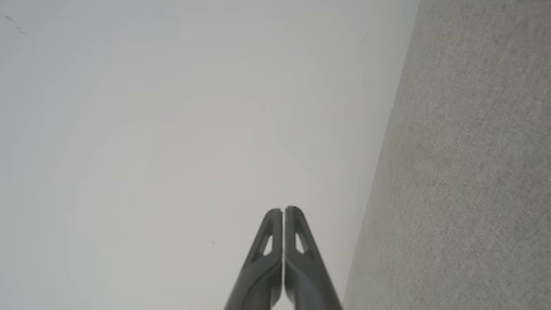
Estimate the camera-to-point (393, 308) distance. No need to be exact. It's roughly 324 millimeters from the lens.
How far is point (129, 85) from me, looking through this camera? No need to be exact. Approximately 533 millimeters.
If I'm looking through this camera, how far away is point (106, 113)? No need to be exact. Roughly 551 millimeters.
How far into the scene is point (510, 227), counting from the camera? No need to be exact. Roughly 166 millimeters.
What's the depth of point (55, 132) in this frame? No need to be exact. Its depth is about 560 millimeters.
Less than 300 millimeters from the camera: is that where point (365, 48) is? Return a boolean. false
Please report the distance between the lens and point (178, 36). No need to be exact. That's 505 millimeters.
